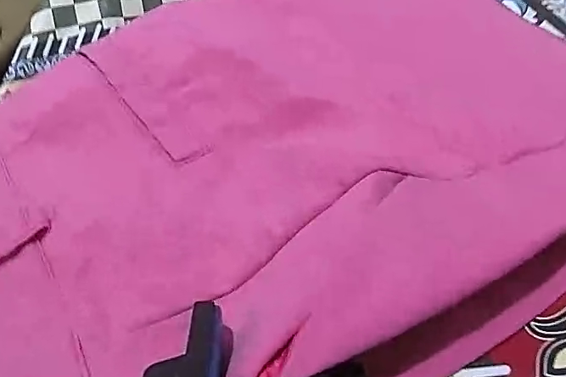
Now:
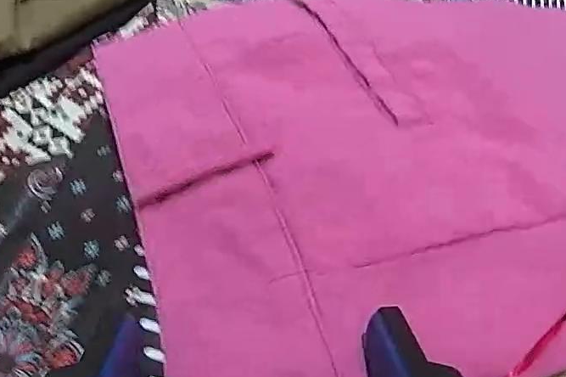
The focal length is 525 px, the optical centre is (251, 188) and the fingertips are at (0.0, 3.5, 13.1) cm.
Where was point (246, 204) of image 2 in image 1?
[29, 288]
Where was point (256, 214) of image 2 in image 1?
[39, 296]
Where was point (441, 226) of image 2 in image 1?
[218, 262]
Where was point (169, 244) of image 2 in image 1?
out of view
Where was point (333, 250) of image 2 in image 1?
[109, 315]
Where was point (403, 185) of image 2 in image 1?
[180, 226]
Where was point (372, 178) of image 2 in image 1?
[147, 228]
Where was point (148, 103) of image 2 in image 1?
out of view
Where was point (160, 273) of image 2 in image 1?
out of view
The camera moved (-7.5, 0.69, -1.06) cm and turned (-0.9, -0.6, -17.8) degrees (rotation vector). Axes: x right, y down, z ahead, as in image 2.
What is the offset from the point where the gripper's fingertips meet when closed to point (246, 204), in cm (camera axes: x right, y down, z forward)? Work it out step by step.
Match in image 1: (29, 288)
Lens distortion: too large to triangulate
Depth ≈ 16.7 cm
Right of the camera = (x - centre x) × depth / focal length = (246 - 251) × 16.7 / 525 = -0.2 cm
Down from the camera = (y - centre y) × depth / focal length = (204 - 188) × 16.7 / 525 = 0.5 cm
From the fingertips = (right, down, depth) - fingertips = (-0.2, 0.5, 16.7) - (0.0, 3.5, 13.1) = (-0.2, -3.0, 3.6) cm
Between the fingers? no
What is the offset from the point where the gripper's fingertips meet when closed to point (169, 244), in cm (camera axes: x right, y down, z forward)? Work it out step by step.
Match in image 1: out of view, so can't triangulate
Depth ≈ 16.2 cm
Right of the camera = (x - centre x) × depth / focal length = (169 - 251) × 16.2 / 525 = -2.5 cm
Down from the camera = (y - centre y) × depth / focal length = (244 - 188) × 16.2 / 525 = 1.7 cm
From the fingertips = (right, down, depth) - fingertips = (-2.5, 1.7, 16.2) - (0.0, 3.5, 13.1) = (-2.5, -1.8, 3.1) cm
Between the fingers? no
